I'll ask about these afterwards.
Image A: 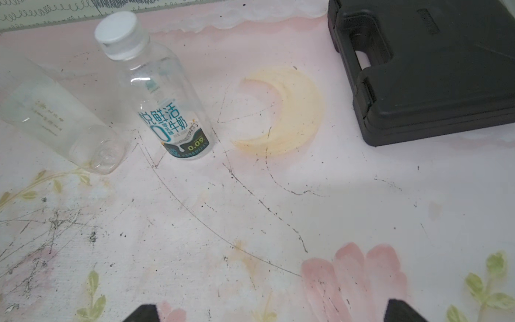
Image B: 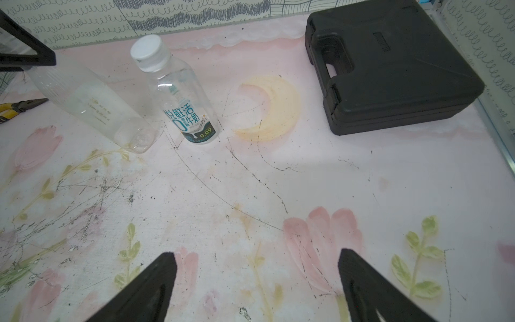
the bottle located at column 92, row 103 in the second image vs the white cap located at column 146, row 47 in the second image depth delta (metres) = 0.047
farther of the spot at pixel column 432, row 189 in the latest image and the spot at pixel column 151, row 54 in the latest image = spot at pixel column 432, row 189 in the latest image
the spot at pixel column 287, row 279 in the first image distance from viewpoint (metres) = 0.258
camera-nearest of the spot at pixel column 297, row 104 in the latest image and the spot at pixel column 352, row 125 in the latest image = spot at pixel column 352, row 125 in the latest image
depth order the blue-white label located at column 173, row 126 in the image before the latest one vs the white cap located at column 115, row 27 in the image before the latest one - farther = blue-white label
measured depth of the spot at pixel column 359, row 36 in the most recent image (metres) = 0.302
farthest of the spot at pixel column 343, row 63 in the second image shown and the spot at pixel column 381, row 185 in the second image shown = spot at pixel column 343, row 63 in the second image shown
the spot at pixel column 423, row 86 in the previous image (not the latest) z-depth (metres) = 0.258
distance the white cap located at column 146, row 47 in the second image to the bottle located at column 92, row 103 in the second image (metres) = 0.124
